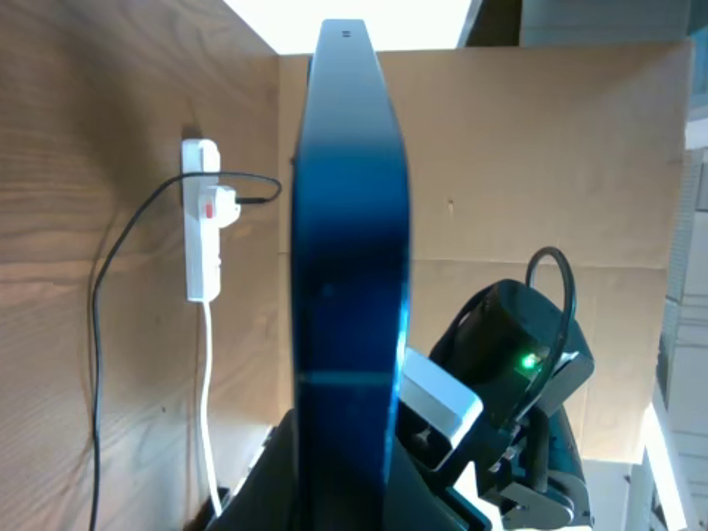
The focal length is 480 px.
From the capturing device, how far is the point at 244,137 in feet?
2.603

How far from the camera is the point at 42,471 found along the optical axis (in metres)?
0.368

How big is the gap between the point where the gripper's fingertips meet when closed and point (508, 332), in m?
0.186

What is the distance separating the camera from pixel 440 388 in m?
0.191

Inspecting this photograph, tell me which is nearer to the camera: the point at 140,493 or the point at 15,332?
the point at 15,332

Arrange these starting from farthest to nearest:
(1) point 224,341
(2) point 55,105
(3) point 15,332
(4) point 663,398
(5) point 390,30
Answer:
(4) point 663,398, (5) point 390,30, (1) point 224,341, (2) point 55,105, (3) point 15,332

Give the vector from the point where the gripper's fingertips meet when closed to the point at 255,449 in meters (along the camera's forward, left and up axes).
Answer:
(0.832, 0.188, -0.324)

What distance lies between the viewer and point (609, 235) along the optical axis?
0.913 meters

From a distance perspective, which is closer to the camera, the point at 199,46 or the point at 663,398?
the point at 199,46

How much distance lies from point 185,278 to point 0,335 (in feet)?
0.925

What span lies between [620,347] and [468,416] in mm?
904

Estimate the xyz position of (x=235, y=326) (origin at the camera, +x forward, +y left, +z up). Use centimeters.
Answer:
(78.6, 19.6, -10.1)

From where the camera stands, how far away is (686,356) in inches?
117.23

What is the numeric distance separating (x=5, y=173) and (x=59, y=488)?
0.260 meters

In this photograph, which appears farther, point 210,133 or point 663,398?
point 663,398

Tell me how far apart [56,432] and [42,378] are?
0.052m

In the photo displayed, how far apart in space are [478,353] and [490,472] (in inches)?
3.48

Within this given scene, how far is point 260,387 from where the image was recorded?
0.944 metres

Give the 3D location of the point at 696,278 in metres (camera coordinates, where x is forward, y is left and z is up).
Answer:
(2.890, -2.042, -0.075)

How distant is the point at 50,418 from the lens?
0.376m

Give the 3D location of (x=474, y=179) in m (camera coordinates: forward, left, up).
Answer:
(0.940, -0.233, 0.168)

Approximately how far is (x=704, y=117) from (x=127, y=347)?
8.356 feet

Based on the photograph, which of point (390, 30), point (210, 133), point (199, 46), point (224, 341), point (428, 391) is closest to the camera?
point (428, 391)

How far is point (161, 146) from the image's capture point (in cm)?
53.2

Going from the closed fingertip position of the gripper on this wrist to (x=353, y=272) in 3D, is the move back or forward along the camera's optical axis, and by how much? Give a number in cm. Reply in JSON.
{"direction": "back", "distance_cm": 4.6}

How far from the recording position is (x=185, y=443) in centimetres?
62.2

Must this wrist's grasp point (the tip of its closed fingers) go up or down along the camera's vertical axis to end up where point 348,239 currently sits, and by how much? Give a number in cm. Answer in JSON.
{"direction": "up", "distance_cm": 3.6}
